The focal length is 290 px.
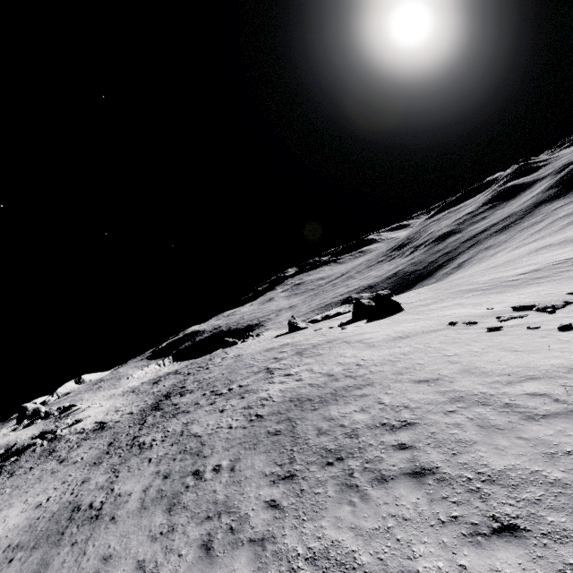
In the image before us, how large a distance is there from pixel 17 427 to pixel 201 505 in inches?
2060

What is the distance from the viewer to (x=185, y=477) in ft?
39.9

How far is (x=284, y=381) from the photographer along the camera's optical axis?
61.7 ft

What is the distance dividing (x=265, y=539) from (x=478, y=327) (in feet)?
53.5

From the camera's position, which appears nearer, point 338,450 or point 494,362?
point 338,450

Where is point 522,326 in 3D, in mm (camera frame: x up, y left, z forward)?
(-2091, -12384, 15039)

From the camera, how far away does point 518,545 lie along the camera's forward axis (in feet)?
15.5

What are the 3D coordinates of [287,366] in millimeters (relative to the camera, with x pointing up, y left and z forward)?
(-6192, -104, 22141)

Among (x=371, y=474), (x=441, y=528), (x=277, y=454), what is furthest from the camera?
(x=277, y=454)

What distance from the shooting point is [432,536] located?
5.46m

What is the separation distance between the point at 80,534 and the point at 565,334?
2177 cm

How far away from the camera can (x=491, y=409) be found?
8359mm

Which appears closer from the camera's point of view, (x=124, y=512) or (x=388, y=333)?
(x=124, y=512)

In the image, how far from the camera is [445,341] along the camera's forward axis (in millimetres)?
15828

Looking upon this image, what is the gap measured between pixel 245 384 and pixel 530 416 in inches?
708

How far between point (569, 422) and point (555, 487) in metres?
2.28

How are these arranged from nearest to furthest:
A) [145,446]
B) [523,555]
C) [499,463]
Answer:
1. [523,555]
2. [499,463]
3. [145,446]

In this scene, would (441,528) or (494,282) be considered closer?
(441,528)

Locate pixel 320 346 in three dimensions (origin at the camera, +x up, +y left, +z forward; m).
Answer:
(-5.19, -2.88, 24.61)

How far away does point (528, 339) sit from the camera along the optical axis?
12680mm

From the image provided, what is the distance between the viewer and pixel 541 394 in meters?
8.23

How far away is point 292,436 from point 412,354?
7683 mm

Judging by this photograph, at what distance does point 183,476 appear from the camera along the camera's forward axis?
12305mm
